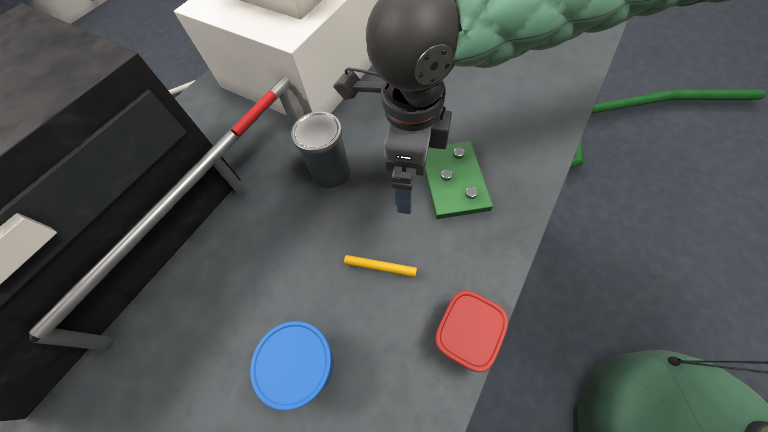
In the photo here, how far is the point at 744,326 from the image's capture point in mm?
1225

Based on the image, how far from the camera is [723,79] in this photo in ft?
5.94

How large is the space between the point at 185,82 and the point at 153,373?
2.17 metres

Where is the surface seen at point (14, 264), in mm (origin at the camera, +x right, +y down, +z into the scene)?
(-416, 55, 361)

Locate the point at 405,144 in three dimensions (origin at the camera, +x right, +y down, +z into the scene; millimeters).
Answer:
(23, -78, 349)

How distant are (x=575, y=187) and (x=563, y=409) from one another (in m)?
0.97

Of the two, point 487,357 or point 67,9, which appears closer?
point 487,357

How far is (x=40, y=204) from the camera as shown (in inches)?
14.51

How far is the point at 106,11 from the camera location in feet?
8.36

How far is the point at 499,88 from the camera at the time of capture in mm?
712

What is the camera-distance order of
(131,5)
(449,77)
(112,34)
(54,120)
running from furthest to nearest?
(131,5) > (112,34) > (449,77) > (54,120)

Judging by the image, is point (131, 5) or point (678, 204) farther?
point (131, 5)

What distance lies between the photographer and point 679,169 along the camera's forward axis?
1.56 m

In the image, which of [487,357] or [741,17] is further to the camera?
[741,17]

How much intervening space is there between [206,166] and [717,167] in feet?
7.12

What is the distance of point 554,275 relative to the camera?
1360mm

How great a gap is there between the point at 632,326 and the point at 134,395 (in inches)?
61.22

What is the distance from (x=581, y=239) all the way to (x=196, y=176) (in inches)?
59.11

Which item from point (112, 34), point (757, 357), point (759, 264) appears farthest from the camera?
point (112, 34)

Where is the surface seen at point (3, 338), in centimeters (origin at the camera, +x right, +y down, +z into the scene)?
(-47.2, 15.2, 39.8)

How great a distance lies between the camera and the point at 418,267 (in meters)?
0.53

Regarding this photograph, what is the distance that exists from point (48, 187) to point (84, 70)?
14.4cm

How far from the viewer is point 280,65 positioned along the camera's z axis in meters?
0.57
